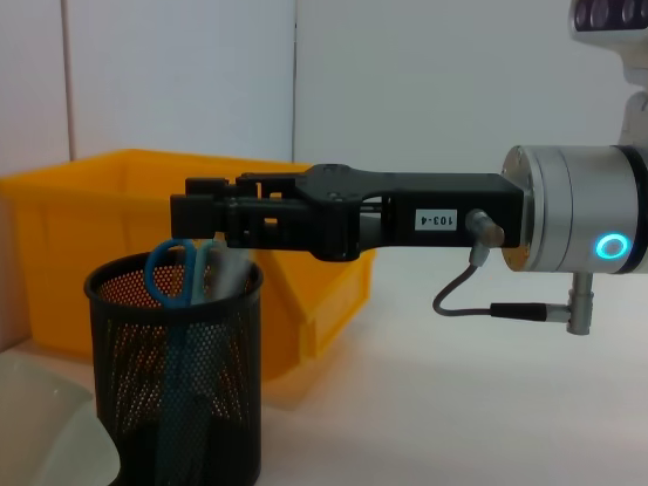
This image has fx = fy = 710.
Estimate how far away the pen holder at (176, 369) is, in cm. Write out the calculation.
Actual span ≈ 7.5 cm
Edges: (94, 370), (259, 370)
Span in pixels = 259 - 94 = 165 px
Depth = focal length × actual span / span in pixels = 710 × 7.5 / 165 = 32.3 cm
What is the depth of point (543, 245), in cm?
30.3
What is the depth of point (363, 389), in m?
0.449
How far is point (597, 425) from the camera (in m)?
0.415
